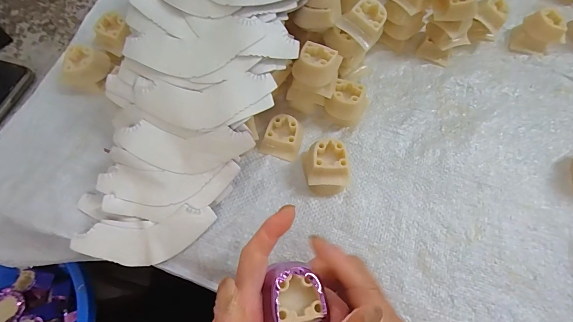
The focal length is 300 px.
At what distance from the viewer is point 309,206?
27.9 centimetres

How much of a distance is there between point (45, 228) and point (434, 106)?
1.287 ft

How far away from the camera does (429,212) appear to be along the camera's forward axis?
28.0cm

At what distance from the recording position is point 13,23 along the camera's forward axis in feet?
1.20

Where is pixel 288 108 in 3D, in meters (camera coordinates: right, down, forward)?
(0.002, -0.056, 0.319)

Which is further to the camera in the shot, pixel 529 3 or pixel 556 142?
pixel 529 3

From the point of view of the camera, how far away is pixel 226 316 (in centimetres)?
14.6

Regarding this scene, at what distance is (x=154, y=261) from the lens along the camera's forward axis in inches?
10.03

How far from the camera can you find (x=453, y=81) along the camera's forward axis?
13.30 inches

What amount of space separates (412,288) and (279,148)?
16.8 cm

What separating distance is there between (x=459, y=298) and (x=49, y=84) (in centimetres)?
44.7

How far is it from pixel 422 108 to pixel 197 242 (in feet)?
0.86

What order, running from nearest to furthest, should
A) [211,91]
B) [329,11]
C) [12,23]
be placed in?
1. [211,91]
2. [329,11]
3. [12,23]

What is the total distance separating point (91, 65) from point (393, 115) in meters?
0.31

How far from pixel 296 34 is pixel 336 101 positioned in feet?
0.29

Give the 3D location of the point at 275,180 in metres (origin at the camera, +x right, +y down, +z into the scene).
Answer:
(-0.010, 0.018, 0.289)

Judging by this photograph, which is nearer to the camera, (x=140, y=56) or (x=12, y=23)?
(x=140, y=56)

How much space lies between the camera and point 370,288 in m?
0.17

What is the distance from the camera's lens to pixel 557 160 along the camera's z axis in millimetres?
302

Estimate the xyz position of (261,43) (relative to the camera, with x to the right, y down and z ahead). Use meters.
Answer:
(-0.020, -0.095, 0.244)

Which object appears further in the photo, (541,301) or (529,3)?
(529,3)

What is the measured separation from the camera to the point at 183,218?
0.26 meters

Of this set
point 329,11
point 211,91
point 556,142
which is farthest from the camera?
point 556,142
